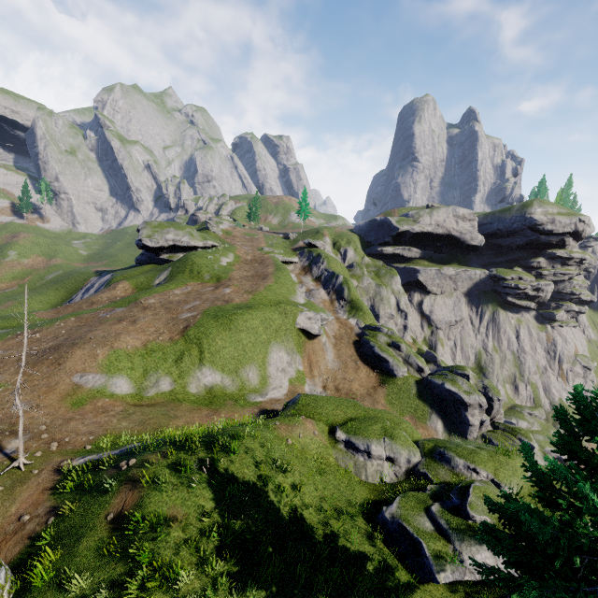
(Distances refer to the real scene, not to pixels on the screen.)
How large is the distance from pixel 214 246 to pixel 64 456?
138 feet

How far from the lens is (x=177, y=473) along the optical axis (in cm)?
1272

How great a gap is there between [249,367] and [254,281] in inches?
595

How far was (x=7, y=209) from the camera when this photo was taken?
78.3 metres

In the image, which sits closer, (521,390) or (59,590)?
(59,590)

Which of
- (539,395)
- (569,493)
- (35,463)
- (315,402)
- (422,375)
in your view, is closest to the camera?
(569,493)

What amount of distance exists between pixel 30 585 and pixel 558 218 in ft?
272

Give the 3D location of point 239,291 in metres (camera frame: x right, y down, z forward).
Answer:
(-7.35, -0.87, 37.06)

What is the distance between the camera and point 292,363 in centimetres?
3106

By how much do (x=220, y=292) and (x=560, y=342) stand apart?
70099 mm

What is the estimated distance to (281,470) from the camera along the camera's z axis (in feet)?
48.1

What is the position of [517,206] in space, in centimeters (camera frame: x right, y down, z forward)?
(4738, -2019, 6494)

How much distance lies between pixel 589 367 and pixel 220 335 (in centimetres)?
7446

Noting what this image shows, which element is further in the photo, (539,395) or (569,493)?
(539,395)

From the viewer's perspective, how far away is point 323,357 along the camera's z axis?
33562 millimetres

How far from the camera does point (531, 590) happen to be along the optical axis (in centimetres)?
640

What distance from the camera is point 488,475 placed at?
1658 cm

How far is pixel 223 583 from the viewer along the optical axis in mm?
9898

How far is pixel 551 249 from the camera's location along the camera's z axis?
6247 centimetres

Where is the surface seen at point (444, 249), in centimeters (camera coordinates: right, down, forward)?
(3277, -1106, 6744)

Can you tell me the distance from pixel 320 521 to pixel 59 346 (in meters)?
23.9

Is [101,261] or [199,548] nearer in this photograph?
[199,548]

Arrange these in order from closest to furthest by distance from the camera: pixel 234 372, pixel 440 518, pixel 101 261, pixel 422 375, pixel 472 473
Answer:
1. pixel 440 518
2. pixel 472 473
3. pixel 234 372
4. pixel 422 375
5. pixel 101 261
